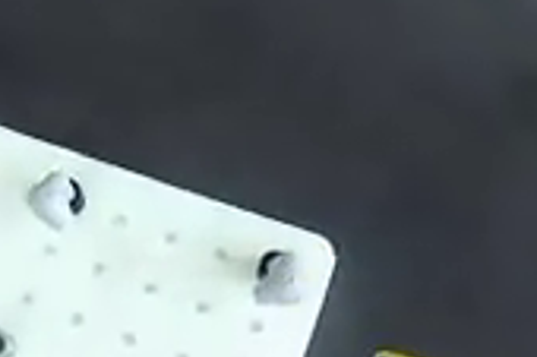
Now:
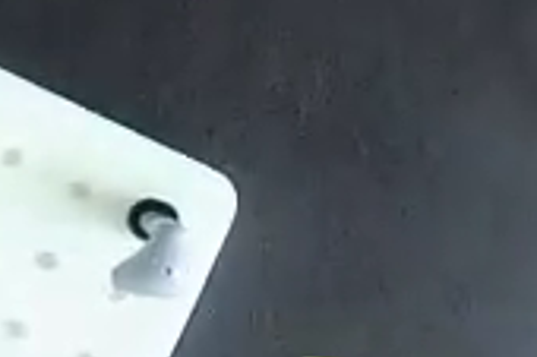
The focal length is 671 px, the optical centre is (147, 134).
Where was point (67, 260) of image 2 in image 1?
[217, 306]
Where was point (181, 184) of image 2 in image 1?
[294, 242]
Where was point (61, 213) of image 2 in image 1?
[210, 272]
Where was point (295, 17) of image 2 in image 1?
[362, 124]
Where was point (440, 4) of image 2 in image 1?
[469, 98]
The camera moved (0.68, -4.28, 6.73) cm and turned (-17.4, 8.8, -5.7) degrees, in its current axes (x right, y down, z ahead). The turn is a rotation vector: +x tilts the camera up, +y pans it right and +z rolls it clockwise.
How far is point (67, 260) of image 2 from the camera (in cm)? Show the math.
Match in image 1: (217, 306)
Lens distortion: too large to triangulate
Depth ≈ 17.0 cm
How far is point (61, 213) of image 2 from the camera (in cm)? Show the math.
Match in image 1: (210, 272)
Lens distortion: small
With the camera's turn undone = (210, 272) rotated by (17.4, -8.8, 5.7) degrees = (102, 66)
Parallax in y = 66 - 213 = -147 px
Pixels from centre = 66 - 134 = -68 px
Depth = (focal length × move down - pixels from centre × move ahead) / parallax = (671 × (-4.28) - (-68) × 6.73) / (-147) = (-2871.88 - (-457.64)) / (-147) = -2414.24 / (-147) = 16.4 cm
